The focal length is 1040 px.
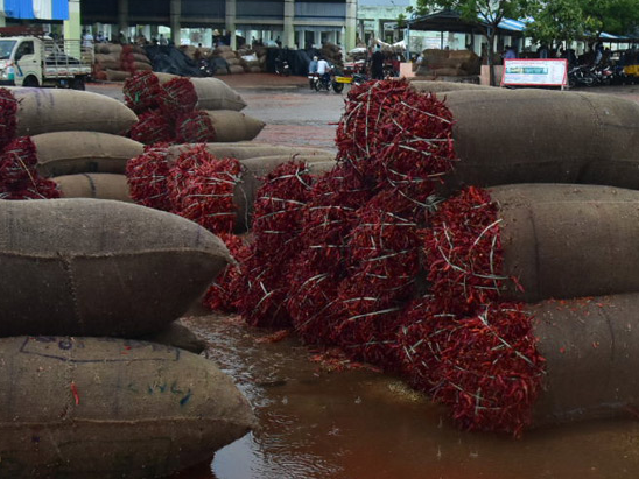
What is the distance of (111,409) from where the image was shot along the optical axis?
13.5 ft

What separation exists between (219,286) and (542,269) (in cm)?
277

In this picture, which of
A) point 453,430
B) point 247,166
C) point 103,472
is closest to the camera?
point 103,472

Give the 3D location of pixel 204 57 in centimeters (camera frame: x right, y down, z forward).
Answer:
(-476, -762, 4416)

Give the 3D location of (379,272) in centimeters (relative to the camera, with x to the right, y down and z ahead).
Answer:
(31, 17, 537)

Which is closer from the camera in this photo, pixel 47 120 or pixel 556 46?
pixel 47 120

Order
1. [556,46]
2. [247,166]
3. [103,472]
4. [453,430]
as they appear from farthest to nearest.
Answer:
[556,46]
[247,166]
[453,430]
[103,472]

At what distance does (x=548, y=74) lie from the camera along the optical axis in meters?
29.0

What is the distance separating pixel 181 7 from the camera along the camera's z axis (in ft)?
170

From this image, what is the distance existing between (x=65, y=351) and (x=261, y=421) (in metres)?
1.25

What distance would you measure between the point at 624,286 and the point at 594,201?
462 millimetres

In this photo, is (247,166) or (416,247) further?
(247,166)

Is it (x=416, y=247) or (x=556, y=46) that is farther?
(x=556, y=46)

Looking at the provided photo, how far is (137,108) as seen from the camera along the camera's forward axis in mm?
10075

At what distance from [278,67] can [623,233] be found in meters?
41.9

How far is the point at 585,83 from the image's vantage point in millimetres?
39246

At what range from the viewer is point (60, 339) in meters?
4.27

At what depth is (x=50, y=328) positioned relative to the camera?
4.31m

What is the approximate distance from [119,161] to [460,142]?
4325 millimetres

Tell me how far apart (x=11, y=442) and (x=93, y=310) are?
2.02 ft

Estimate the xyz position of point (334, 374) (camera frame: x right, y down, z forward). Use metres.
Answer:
(0.09, 0.75, 5.80)

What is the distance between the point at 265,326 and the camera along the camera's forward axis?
676 cm

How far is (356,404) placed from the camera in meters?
5.33
